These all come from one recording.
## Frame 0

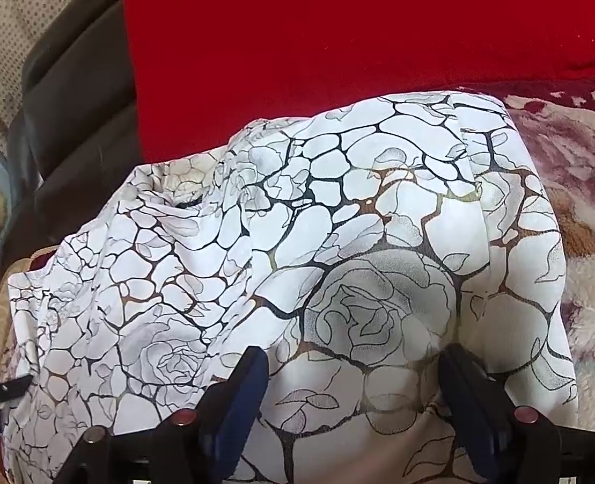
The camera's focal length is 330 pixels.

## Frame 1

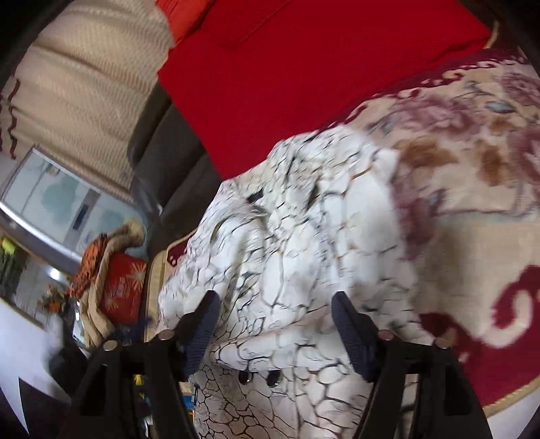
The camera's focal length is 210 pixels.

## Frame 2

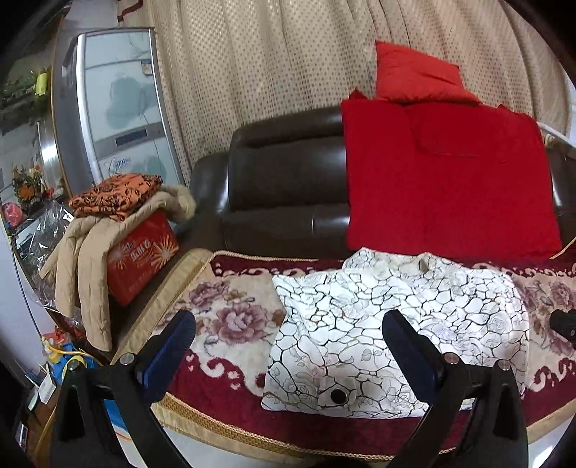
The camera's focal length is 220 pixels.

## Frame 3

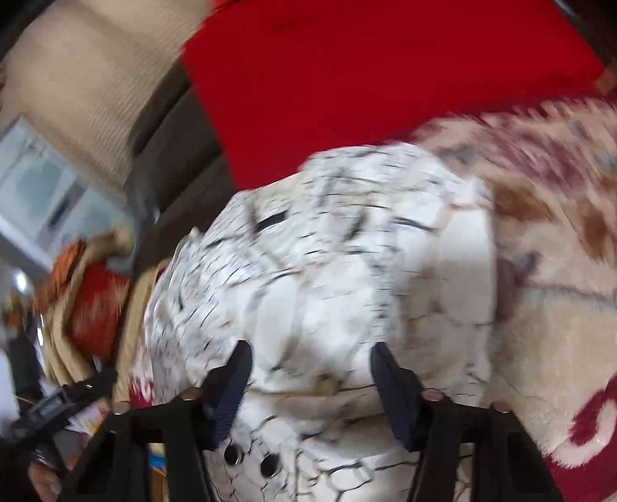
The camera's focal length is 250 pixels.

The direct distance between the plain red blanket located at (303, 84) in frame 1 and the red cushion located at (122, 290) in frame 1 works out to 0.903 m.
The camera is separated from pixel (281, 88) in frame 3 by 0.368 m.
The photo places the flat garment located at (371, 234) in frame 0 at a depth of 0.128 m.
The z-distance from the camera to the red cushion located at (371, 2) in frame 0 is 0.313 m.
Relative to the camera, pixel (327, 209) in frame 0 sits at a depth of 0.156 m.
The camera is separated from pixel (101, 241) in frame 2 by 0.382 m.
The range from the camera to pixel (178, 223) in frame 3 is 0.589 m.
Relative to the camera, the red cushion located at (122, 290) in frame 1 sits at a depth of 0.649 m.
